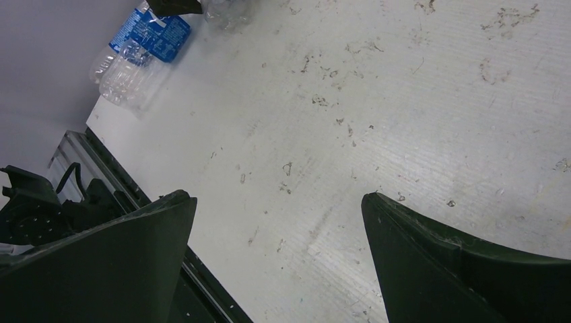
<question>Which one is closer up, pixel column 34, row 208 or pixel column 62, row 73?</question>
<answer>Depth-wise, of pixel column 34, row 208 and pixel column 62, row 73, the nearer is pixel column 34, row 208.</answer>
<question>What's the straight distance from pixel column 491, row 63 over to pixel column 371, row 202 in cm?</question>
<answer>As the crow flies, pixel column 491, row 63 to pixel column 371, row 202 is 19 cm.</answer>
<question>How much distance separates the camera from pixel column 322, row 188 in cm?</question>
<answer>The z-distance from the camera to pixel column 322, row 188 is 28 cm.</answer>
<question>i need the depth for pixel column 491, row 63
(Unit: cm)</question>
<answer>The camera is separated from pixel column 491, row 63 by 23 cm.</answer>
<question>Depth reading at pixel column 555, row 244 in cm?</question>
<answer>Pixel column 555, row 244 lies at roughly 19 cm from the camera.</answer>
